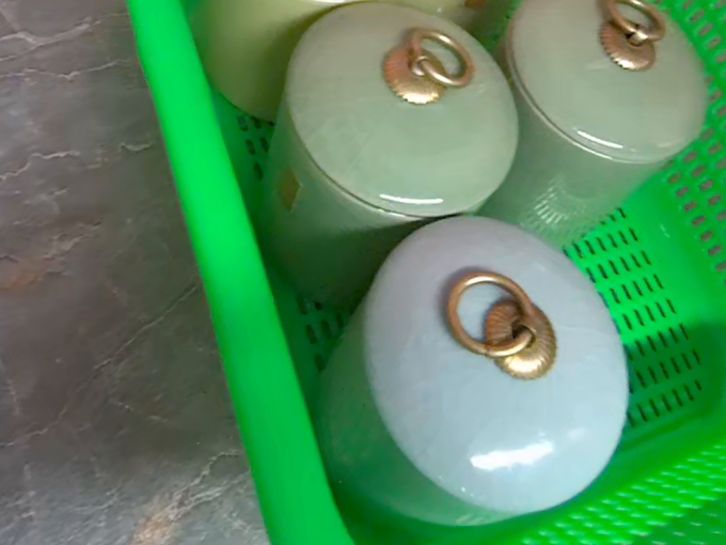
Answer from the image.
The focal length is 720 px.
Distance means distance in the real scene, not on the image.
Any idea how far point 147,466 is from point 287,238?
0.089 m.
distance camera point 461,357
0.197 m.
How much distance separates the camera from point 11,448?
0.252 m.
